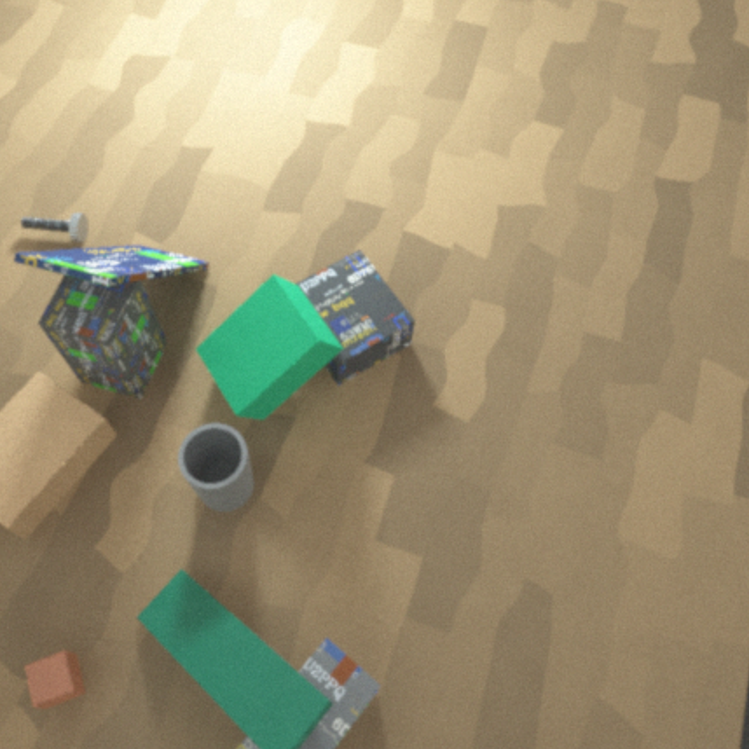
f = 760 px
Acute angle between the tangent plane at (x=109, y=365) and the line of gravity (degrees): 0
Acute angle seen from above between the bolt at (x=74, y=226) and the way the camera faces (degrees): 89
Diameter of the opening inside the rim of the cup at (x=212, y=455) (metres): 0.05
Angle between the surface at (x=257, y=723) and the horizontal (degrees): 30
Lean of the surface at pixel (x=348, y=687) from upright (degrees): 90
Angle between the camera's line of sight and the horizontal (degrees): 64
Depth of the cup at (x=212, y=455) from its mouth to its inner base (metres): 0.07
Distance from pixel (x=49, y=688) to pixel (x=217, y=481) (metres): 0.20
